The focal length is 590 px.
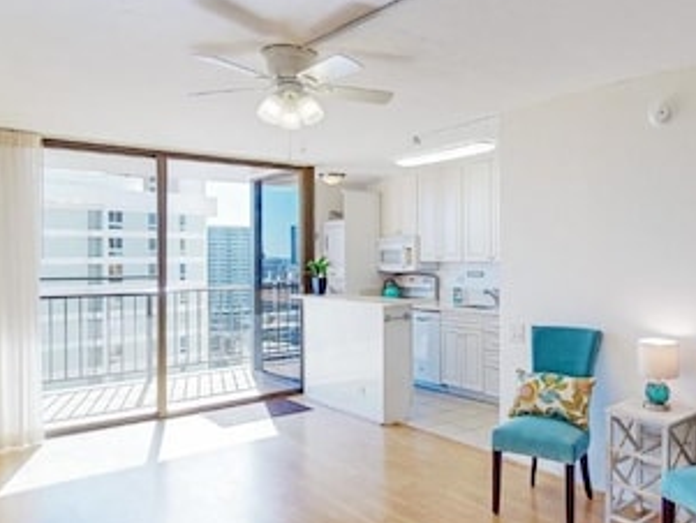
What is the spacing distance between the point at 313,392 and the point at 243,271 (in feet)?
5.08

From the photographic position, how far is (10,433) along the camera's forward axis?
16.1 ft

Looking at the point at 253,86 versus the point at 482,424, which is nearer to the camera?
the point at 253,86

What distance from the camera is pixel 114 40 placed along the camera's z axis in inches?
113

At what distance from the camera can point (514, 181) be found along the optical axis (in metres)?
3.96

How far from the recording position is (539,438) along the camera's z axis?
3.03 m

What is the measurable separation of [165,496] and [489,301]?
11.8 feet

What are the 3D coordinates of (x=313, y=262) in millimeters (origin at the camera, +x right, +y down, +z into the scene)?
(-301, 18, 6332)

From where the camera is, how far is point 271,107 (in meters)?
2.79

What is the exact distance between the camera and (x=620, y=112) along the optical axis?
128 inches

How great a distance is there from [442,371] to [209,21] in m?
4.55

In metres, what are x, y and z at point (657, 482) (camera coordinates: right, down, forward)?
(1.75, 1.24, 3.05)

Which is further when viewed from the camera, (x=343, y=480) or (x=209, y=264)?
(x=209, y=264)

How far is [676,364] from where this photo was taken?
2.81 metres

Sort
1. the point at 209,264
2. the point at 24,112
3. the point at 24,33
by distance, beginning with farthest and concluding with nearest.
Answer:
the point at 209,264 → the point at 24,112 → the point at 24,33

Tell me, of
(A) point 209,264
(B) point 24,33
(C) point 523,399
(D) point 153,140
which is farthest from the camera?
(A) point 209,264

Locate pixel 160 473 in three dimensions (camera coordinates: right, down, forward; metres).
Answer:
(-1.22, 1.44, 4.24)

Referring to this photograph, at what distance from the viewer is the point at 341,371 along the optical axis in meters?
5.67

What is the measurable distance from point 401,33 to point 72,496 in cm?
335

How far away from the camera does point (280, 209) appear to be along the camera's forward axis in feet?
21.8

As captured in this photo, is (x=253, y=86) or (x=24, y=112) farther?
(x=24, y=112)

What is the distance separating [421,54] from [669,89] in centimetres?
138

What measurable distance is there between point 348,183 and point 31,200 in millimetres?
3435
